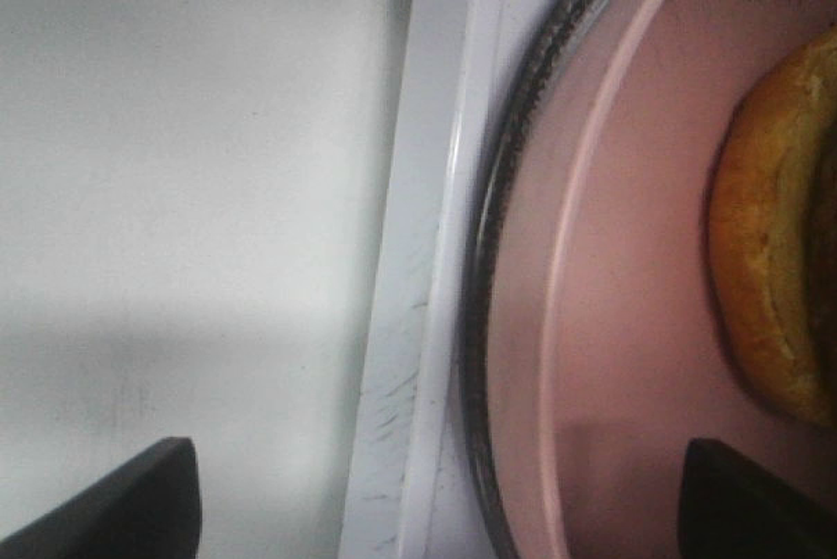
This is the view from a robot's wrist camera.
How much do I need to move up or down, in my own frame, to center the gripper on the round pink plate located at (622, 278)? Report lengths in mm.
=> up 19 mm
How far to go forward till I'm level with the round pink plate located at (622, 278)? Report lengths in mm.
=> 57 mm
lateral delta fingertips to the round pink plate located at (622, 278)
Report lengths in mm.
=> right 45 mm
